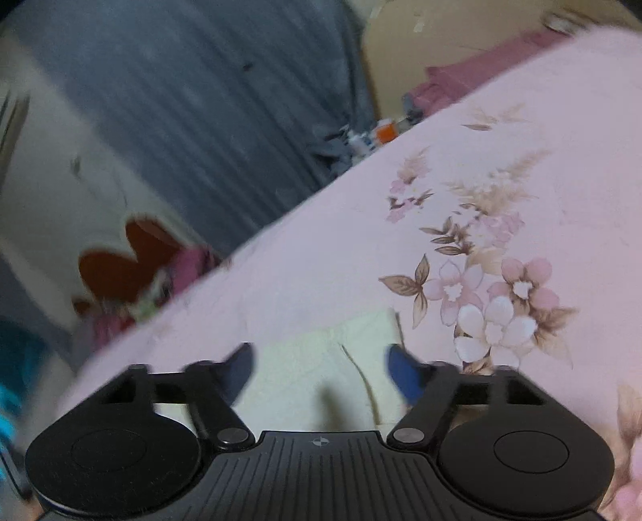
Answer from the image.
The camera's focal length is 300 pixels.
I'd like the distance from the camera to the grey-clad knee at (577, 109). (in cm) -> Grey-clad knee not found
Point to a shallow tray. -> No shallow tray in this image
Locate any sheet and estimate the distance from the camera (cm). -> (500, 180), 24.0 cm
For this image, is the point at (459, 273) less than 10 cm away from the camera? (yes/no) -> No
